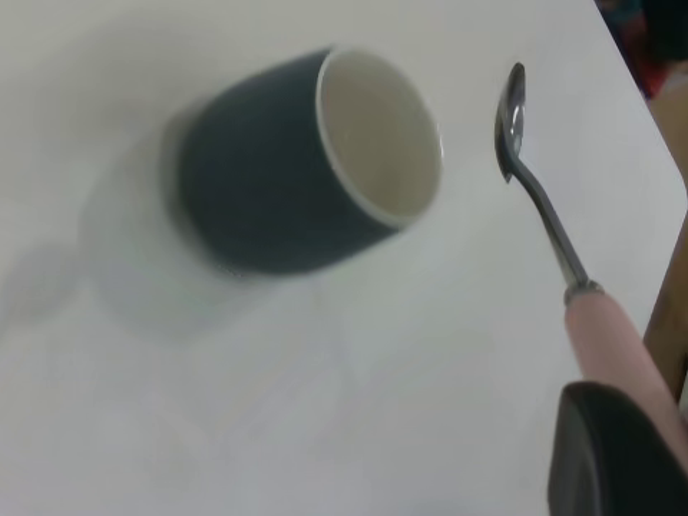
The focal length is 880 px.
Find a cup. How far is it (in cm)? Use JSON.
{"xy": [311, 162], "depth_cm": 33.5}
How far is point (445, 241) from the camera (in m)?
0.529
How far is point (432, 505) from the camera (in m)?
0.461
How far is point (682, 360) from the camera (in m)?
2.568
